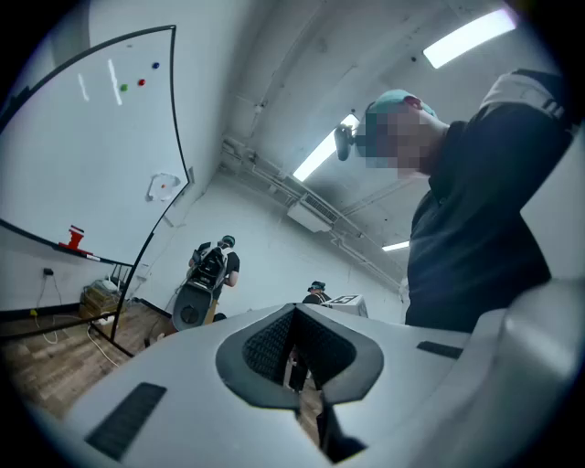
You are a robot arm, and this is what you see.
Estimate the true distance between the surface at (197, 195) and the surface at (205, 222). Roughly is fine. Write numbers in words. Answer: Sixty centimetres
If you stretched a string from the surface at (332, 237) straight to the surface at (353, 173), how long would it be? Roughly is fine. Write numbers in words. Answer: One hundred sixty-three centimetres
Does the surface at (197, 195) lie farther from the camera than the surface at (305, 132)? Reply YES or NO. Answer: YES
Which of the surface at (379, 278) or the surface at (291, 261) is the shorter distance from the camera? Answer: The surface at (291, 261)
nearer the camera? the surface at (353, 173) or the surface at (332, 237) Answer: The surface at (353, 173)
